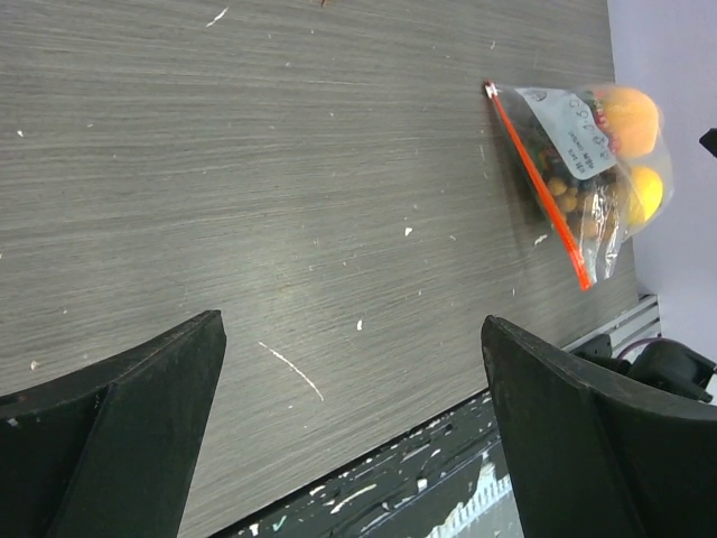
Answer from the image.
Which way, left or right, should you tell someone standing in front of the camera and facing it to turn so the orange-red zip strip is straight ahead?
left
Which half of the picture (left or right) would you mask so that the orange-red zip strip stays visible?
left
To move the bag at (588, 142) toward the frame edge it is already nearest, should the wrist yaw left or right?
left
